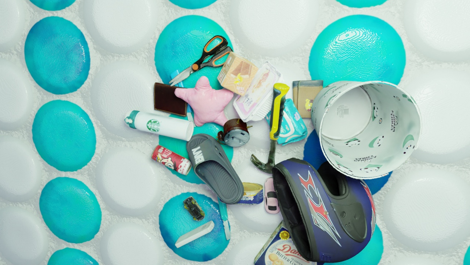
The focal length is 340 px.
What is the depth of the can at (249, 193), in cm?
109.5
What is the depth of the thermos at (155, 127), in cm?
110.4
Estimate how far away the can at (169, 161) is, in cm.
113.3
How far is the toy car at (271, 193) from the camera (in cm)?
109.4
